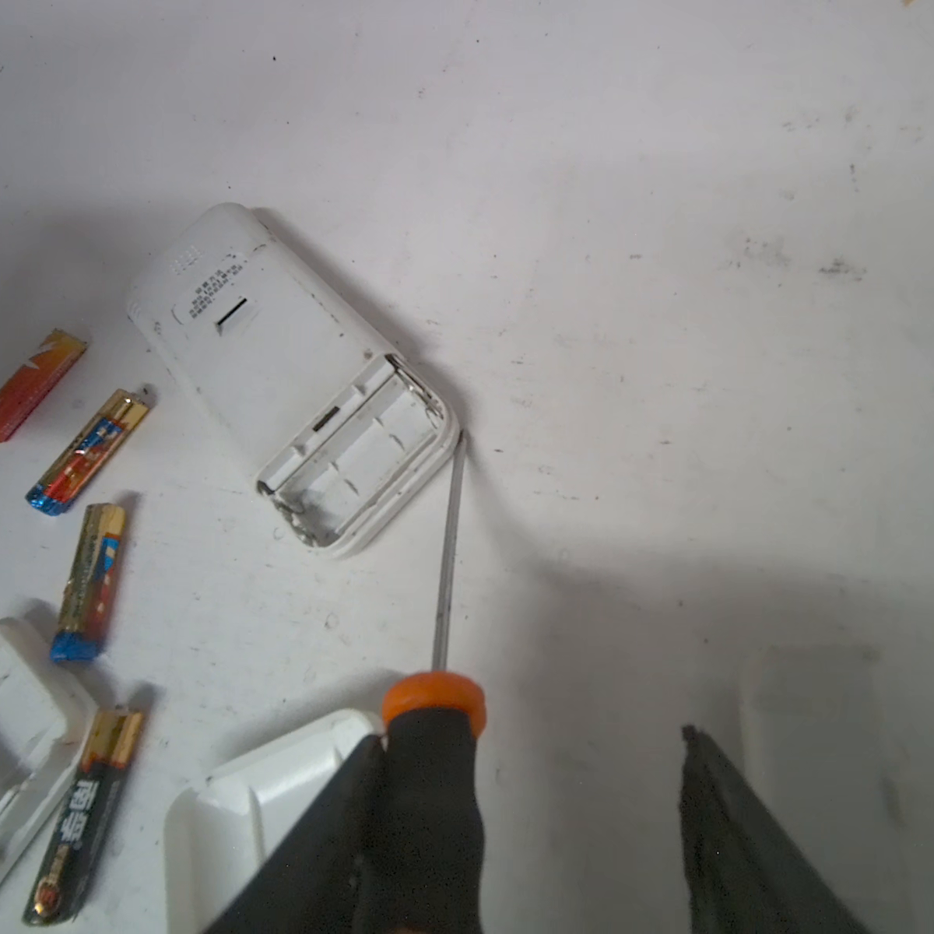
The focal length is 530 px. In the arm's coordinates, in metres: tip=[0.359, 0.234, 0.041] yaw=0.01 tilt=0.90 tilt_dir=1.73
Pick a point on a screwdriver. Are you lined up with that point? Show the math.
Screwdriver: at (433, 777)
Going straight down, the gripper lands at: (553, 747)
Error right in the picture ≈ -0.009 m
Error up in the picture ≈ 0.000 m
Picture right, in the arm's axes = (cos(yaw), sin(yaw)) = (cos(0.01), sin(0.01)) = (1.000, 0.010)
Picture up, in the arm's axes = (-sin(yaw), cos(yaw)) = (-0.010, 1.000)
Move = error right · picture right + error up · picture up = -0.009 · (1.000, 0.010) + 0.000 · (-0.010, 1.000) = (-0.009, 0.000) m
New position = tip + move = (0.359, 0.234) + (-0.009, 0.000) = (0.350, 0.234) m
Distance to move = √((-0.009)² + 0.000²) = 0.009 m
Lined up (within 0.02 m)? 0.009 < 0.02, so yes
